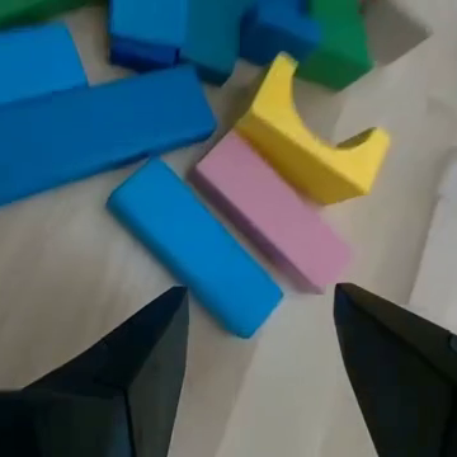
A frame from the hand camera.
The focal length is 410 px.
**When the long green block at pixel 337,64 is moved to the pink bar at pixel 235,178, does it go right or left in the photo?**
Left.

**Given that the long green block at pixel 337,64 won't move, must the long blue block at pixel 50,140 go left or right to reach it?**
Right.

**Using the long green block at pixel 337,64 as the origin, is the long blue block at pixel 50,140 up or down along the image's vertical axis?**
Down.

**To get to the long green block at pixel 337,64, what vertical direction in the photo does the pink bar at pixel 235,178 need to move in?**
Up.

